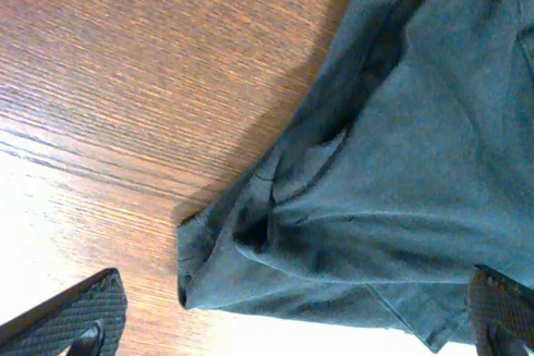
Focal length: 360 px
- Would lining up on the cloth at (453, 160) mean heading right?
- Yes.
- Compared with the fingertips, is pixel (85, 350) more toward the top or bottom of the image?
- Bottom.
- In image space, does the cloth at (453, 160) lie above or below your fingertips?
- Above.
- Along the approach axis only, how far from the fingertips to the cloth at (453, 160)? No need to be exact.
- 4 in.
